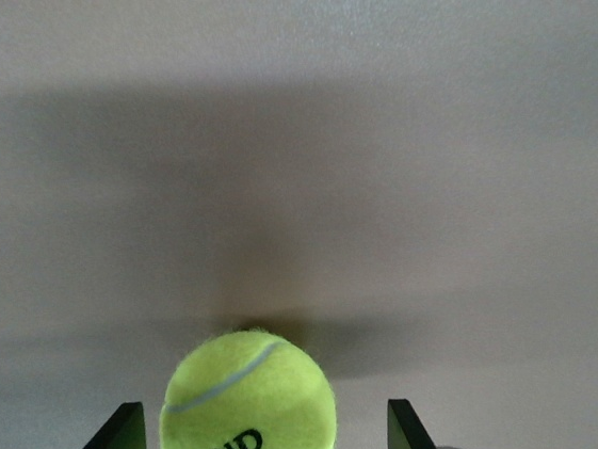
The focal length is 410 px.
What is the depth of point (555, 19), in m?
0.132
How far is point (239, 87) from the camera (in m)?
0.140
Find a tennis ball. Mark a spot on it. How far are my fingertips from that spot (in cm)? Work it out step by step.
Where the fingertips would meet: pixel (266, 407), depth ~ 16.4 cm
Tennis ball: pixel (249, 411), depth ~ 13.1 cm
Ahead = object depth - fingertip depth = 13.1 - 16.4 = -3.3 cm
Right of the fingertips ~ -0.3 cm
Down from the fingertips ~ -1.1 cm
Straight-line distance = sqrt(ahead**2 + right**2 + down**2) = sqrt((-3.3)**2 + (-0.3)**2 + (-1.1)**2) = 3.5 cm
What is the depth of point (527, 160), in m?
0.151
